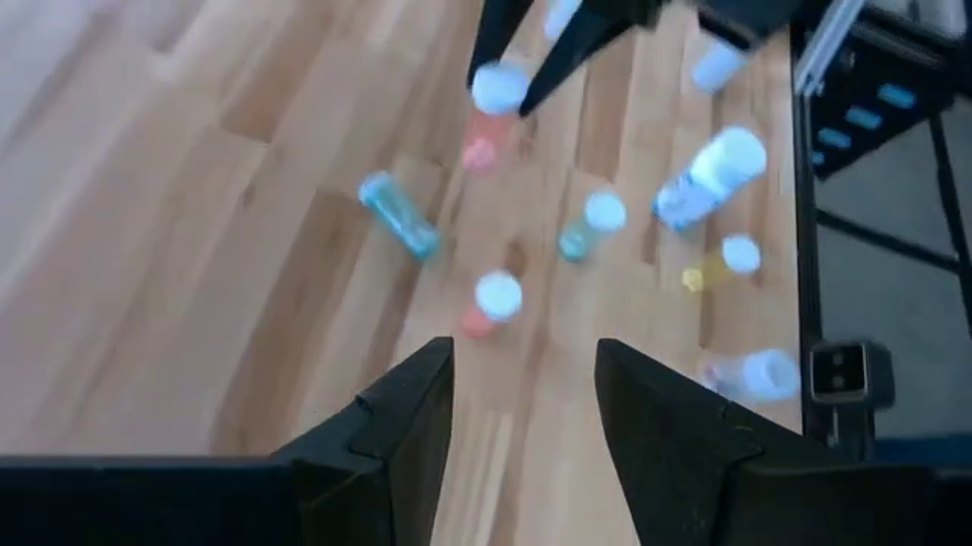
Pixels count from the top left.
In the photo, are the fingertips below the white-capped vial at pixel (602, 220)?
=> Yes.
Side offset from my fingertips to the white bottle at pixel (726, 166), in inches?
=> I'd say 6.3in right.
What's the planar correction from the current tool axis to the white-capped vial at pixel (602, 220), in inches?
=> Shift 2.5in right and 0.8in down.
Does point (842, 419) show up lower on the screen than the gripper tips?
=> Yes.
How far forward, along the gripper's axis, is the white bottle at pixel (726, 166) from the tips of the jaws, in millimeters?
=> Still 264mm.
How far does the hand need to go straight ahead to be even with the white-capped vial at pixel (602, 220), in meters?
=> About 0.226m.
